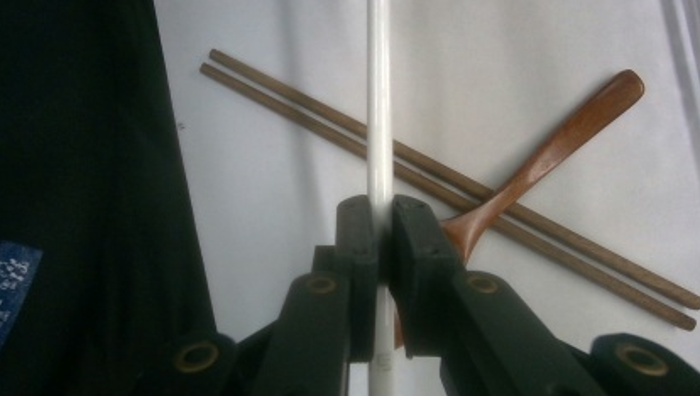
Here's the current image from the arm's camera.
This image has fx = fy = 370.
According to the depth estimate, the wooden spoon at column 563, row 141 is 16.7cm from the camera.
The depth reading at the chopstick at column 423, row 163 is 16.1cm.
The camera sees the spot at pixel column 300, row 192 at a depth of 15.9cm.
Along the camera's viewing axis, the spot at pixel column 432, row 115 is 16.7cm out.
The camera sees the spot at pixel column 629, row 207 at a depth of 17.8cm.
